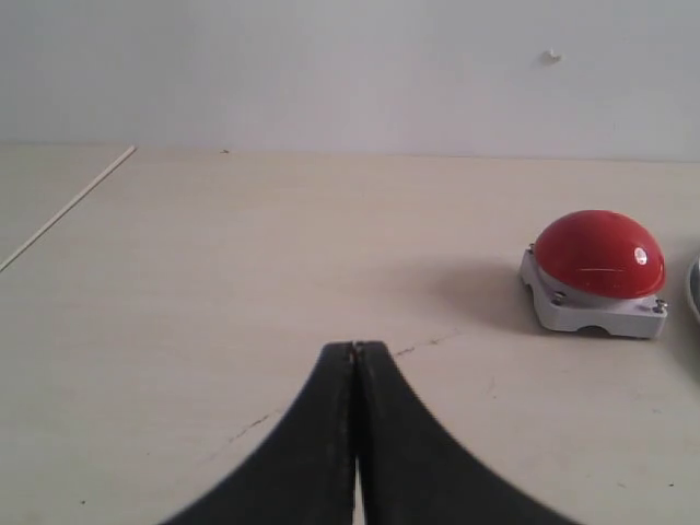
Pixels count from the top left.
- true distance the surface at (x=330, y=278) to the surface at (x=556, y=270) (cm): 18
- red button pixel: (x=601, y=255)
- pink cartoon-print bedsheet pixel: pink cartoon-print bedsheet not visible
